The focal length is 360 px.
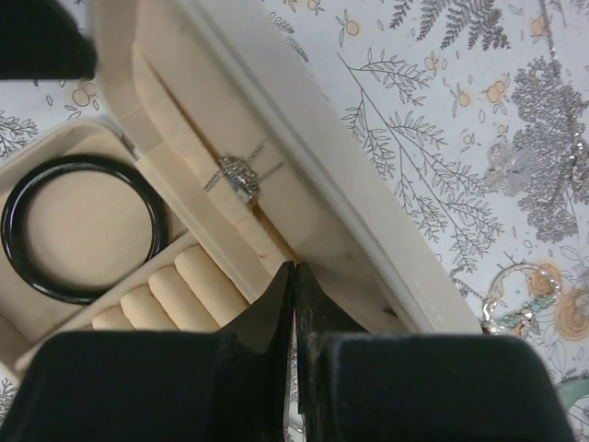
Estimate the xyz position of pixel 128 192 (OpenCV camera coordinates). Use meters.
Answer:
(-0.089, -0.017, 0.188)

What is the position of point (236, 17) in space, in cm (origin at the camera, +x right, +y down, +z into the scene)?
(-1.5, -5.1, 8.8)

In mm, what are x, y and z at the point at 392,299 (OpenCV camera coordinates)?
(26, 21, 100)

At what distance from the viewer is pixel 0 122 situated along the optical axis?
178mm

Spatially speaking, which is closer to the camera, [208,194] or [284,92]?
[284,92]

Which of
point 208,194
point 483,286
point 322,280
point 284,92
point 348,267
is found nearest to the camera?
point 284,92

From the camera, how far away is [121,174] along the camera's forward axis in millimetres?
185

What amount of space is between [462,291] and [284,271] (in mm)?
166

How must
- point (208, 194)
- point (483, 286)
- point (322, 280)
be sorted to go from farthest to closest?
point (483, 286) > point (208, 194) > point (322, 280)

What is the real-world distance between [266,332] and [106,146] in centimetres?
15.8

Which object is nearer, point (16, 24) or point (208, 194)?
point (16, 24)

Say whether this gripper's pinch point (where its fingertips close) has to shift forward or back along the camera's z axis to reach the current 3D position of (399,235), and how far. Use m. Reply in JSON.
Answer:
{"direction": "back", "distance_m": 0.055}

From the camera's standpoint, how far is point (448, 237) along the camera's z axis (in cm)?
24.1

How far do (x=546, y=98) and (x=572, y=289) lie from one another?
14.4 centimetres

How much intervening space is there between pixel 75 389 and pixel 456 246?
247mm

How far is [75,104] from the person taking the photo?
0.607ft

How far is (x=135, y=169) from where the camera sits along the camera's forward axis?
18.8cm

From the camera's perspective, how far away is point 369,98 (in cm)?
22.3

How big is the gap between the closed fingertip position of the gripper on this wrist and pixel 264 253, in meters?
0.025

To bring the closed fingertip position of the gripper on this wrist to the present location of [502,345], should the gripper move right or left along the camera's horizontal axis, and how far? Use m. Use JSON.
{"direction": "right", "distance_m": 0.020}

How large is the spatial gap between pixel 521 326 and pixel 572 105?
0.165 metres

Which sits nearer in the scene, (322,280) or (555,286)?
(322,280)

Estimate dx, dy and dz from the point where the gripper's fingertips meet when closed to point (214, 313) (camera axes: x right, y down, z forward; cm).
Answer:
(-4.0, 2.5, 2.6)

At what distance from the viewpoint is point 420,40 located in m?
0.229

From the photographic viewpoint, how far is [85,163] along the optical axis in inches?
7.18

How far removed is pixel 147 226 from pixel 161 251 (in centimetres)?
1.5

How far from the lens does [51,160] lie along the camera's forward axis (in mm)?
180
